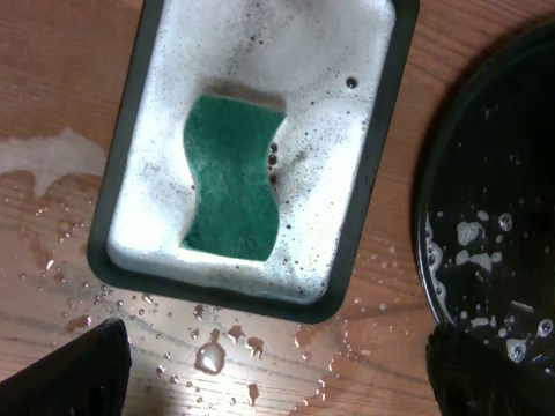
> Work out how far pixel (183,218) is from the camera's viewpoint. Report lengths in meters.
roughly 0.287 metres
> Is the black tray seen at (485,266) less than 0.1 metres out from the lens?
nope
> i need the depth for the rectangular silver tray seen at (126,173)
Report lengths in meters.
roughly 0.276 metres
> How far do you reckon the black tray seen at (485,266) is from the rectangular silver tray seen at (126,173)? Report lengths in meters.
roughly 0.313 metres
> How far away from the viewer does pixel (364,99) sit? Report lengths in meters.
roughly 0.301 metres
> Which lies at a shorter distance from the camera: pixel (470,149) or pixel (41,182)?
pixel (41,182)
